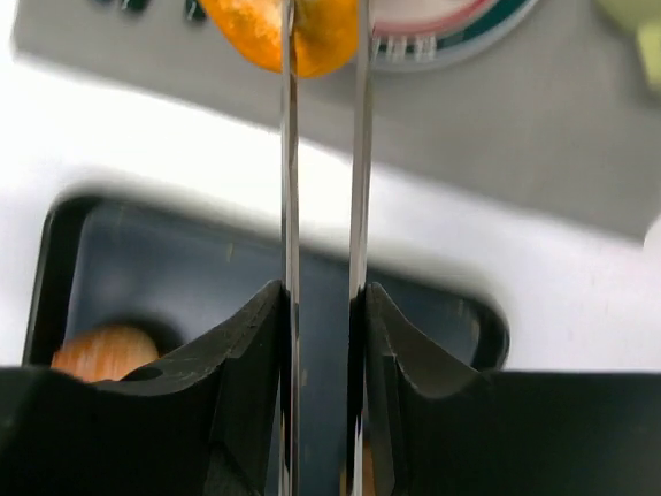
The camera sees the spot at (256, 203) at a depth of 331 millimeters.
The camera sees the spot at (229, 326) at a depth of 105 millimeters.
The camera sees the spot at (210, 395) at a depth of 67 millimeters.
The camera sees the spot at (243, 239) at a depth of 336 millimeters.
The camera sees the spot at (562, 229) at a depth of 320 millimeters.
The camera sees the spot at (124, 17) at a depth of 303 millimeters.
